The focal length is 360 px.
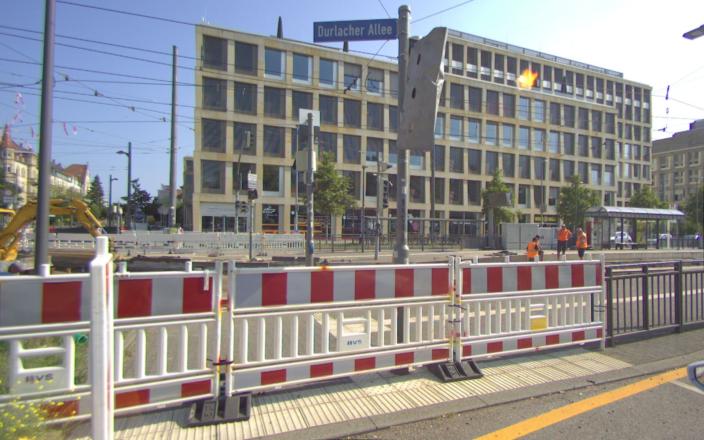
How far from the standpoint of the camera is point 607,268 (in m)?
14.3

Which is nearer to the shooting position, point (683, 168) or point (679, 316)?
point (679, 316)

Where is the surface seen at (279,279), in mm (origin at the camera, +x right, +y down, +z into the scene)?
(-2808, 2057, 13543)

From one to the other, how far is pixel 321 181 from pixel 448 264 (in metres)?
15.2

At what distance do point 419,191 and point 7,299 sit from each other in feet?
126

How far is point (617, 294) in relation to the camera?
7829mm

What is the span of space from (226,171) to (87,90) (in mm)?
33336

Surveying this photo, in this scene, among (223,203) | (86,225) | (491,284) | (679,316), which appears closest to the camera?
(491,284)

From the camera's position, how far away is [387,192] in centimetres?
1719

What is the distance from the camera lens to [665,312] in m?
4.95

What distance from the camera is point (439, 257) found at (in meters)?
17.1

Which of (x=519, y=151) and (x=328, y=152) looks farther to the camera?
(x=519, y=151)

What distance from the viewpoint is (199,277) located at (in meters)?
13.9

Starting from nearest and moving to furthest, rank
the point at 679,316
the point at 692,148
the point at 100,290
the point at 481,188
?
the point at 679,316
the point at 100,290
the point at 481,188
the point at 692,148

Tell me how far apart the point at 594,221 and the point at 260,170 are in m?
28.4

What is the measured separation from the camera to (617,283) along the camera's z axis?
30.9 feet

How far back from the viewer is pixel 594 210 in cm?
2479

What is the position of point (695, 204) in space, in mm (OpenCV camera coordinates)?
(48102, -2509, 50955)

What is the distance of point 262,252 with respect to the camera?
18053 mm

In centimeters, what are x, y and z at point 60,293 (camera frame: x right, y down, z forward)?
(-792, 184, 971)

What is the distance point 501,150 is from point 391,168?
1608 cm

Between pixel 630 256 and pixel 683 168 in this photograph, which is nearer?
pixel 630 256

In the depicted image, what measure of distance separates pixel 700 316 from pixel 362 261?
11716mm
